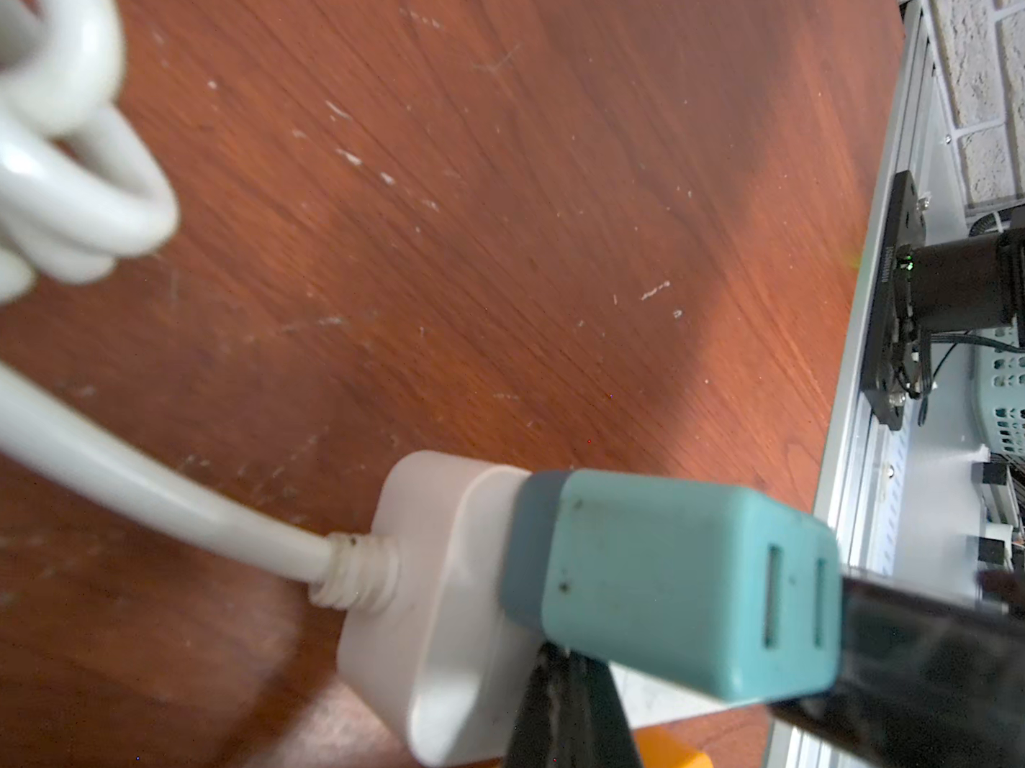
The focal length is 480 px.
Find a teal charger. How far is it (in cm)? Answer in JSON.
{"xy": [680, 578], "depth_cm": 6.4}
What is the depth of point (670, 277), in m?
0.176
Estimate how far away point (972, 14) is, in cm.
45.2
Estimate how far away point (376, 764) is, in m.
0.103
